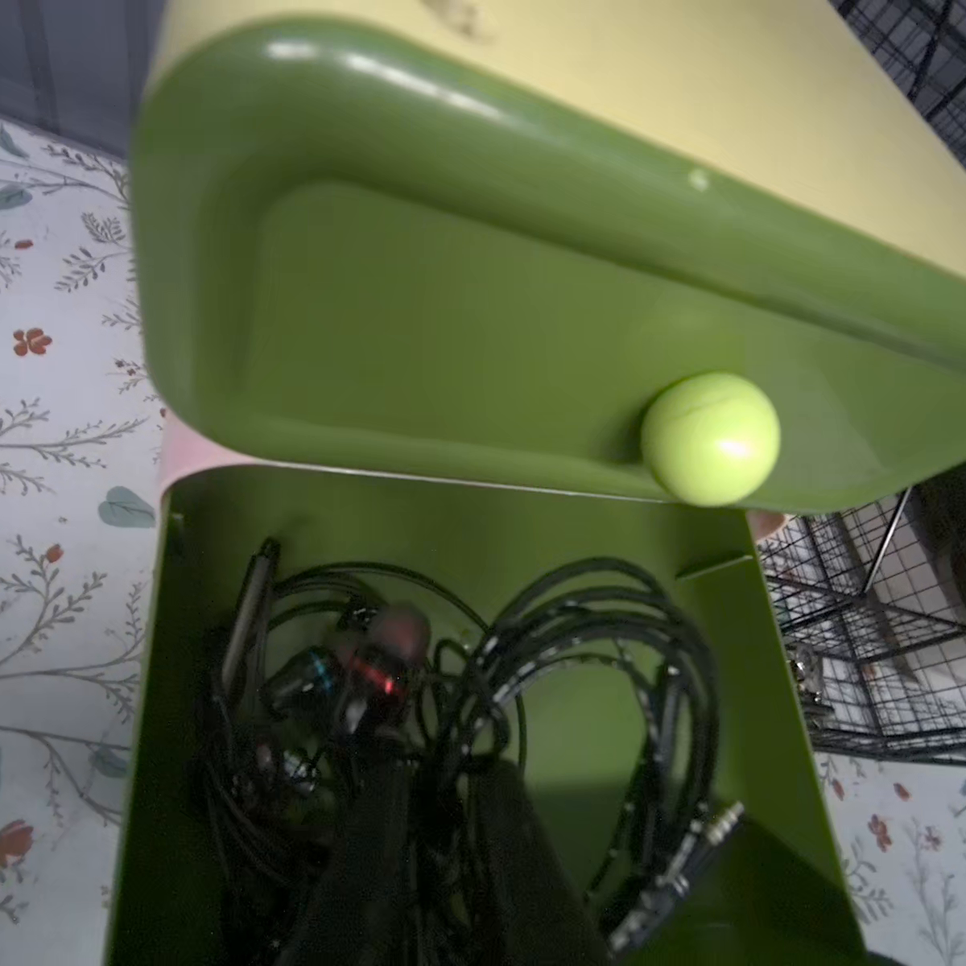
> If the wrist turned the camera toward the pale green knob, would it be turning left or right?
right
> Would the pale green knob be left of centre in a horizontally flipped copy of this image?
yes
